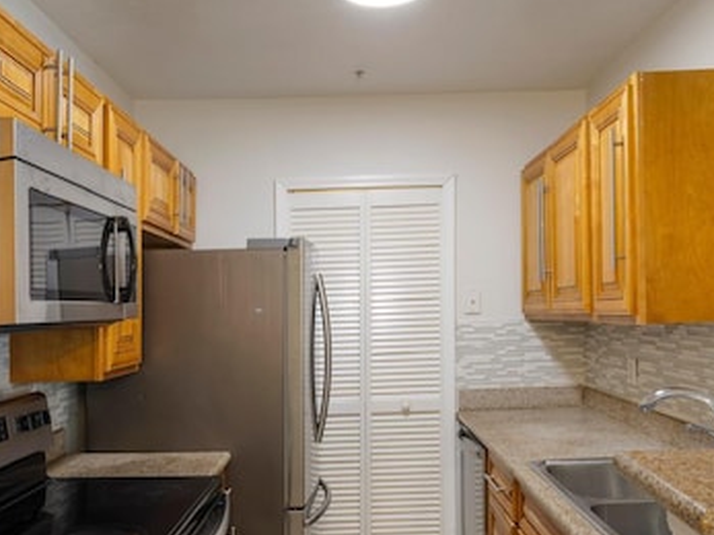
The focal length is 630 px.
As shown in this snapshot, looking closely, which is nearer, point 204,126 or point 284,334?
point 284,334

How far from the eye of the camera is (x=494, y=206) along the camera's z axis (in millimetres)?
3138

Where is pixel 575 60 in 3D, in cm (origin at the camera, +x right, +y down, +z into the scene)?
(94, -89, 278)

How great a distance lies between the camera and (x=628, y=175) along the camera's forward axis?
6.25 feet

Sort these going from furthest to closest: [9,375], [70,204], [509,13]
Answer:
[509,13]
[9,375]
[70,204]

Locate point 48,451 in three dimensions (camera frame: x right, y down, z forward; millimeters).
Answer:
(-1004, 601, 1982)

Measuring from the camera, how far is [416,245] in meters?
3.12

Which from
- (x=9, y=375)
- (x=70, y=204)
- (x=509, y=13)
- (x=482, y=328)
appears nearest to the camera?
(x=70, y=204)

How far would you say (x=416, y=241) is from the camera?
312 cm

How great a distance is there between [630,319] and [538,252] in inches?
36.9

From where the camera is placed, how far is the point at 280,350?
224cm

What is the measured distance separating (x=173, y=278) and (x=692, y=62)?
75.1 inches

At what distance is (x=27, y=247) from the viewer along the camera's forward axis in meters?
1.27

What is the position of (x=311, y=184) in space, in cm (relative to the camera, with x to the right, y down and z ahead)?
(-23, -41, 312)

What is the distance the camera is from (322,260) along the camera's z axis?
3106mm

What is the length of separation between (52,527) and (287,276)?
1.10 metres

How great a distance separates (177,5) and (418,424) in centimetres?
210

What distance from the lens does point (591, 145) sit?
7.27 ft

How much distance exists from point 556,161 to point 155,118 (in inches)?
76.5

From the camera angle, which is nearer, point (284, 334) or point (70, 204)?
point (70, 204)

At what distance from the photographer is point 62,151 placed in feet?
4.79

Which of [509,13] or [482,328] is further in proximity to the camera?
[482,328]

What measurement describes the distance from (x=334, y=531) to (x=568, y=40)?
243cm
